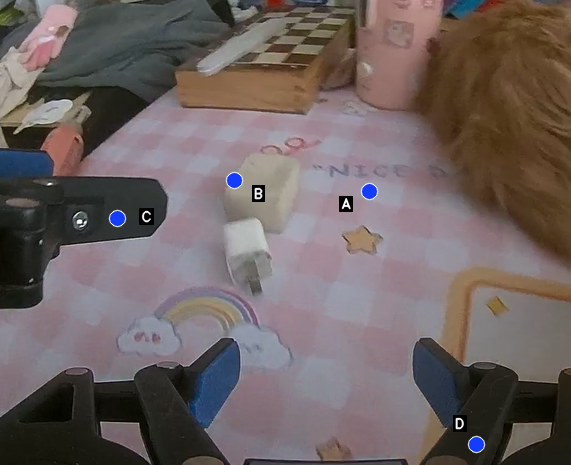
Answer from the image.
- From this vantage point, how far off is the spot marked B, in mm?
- 289 mm.
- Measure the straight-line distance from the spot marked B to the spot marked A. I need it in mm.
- 104 mm.
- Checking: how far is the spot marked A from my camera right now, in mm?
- 314 mm.
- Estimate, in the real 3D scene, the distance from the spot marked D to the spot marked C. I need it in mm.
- 110 mm.
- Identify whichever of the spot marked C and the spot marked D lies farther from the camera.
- The spot marked C.
